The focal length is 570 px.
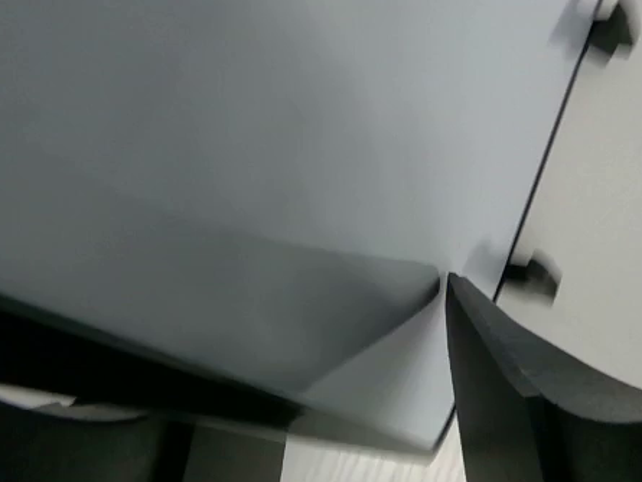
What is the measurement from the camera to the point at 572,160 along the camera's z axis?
28.8cm

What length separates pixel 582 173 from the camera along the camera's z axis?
0.943 feet

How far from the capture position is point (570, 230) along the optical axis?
0.923 feet

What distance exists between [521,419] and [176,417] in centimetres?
4.3

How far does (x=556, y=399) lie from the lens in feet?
0.23

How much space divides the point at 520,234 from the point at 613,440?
24.7cm

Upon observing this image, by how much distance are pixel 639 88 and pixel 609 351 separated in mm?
149

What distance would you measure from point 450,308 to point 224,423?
0.245 feet

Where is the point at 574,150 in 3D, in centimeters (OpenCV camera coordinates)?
(13.6, -4.8, 28.9)

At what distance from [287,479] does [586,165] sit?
215 millimetres

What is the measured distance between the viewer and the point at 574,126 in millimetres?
291

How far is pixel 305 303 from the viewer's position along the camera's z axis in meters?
0.12

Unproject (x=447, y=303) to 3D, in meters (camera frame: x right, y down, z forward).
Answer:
(0.033, 0.016, 0.144)

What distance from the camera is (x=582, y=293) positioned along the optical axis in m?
0.28

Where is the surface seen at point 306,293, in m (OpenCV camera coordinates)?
(-0.003, 0.010, 0.115)

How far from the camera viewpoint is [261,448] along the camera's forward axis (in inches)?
4.32

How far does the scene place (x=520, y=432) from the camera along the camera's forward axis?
0.07 metres
